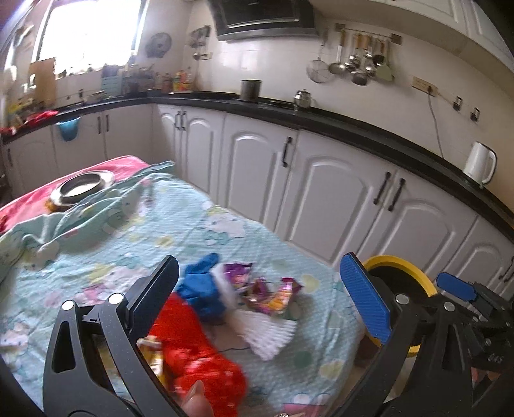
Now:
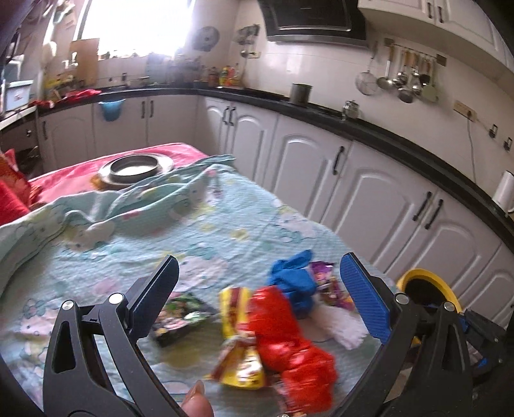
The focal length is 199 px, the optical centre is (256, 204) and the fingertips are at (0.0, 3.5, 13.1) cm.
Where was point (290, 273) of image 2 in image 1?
[193, 278]
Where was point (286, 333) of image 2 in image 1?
[185, 339]
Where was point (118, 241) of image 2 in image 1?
[61, 258]
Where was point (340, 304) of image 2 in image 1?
[260, 308]
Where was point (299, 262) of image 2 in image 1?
[203, 267]
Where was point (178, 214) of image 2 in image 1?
[112, 227]
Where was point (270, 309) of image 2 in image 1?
[167, 315]
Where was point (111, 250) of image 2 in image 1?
[56, 266]
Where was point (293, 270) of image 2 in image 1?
[196, 275]
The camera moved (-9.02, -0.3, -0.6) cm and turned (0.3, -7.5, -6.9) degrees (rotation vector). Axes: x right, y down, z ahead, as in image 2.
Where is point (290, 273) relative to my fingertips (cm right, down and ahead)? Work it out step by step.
Same point in image 1: (193, 278)
Lens distortion: too large to triangulate
Depth by eye ~ 21.1 cm
Right of the camera ~ 3.8 cm
Down from the camera ~ 7.7 cm
Offset = (right, down, depth) - fingertips = (3.8, 7.7, 21.1) - (0.0, 3.5, 13.1) = (3.8, 4.2, 8.0) cm
Between the fingers? no
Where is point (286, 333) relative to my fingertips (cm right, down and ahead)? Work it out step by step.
Same point in image 1: (185, 339)
Lens distortion: too large to triangulate
Depth by eye ~ 15.8 cm
Right of the camera ~ 2.8 cm
Down from the camera ~ 12.2 cm
Offset = (right, down, depth) - fingertips = (2.8, 12.2, 15.8) - (0.0, 3.5, 13.1) = (2.8, 8.7, 2.7) cm
Between the fingers? no
